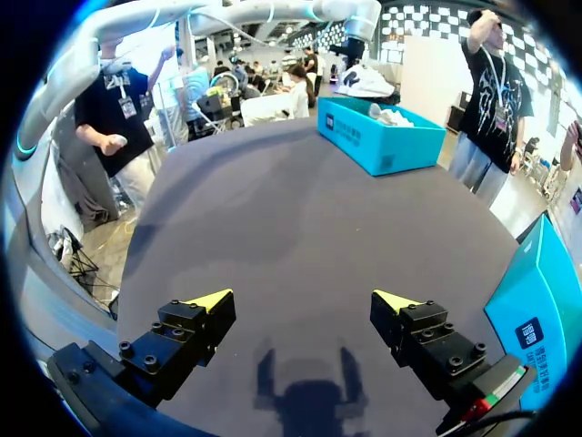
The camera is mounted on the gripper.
> ok so point <152, 280> and the lifted shoe @ <364, 83>, which one is further away from the camera in this shot
(A) the lifted shoe @ <364, 83> (B) point <152, 280>
A
> What distance separates point <225, 258> from the lifted shoe @ <364, 83>?
(A) 52.9 cm (B) 37.5 cm (C) 26.6 cm (D) 18.8 cm
A
> is the camera less than 300 cm away from point <281, 108>
(A) No (B) Yes
B
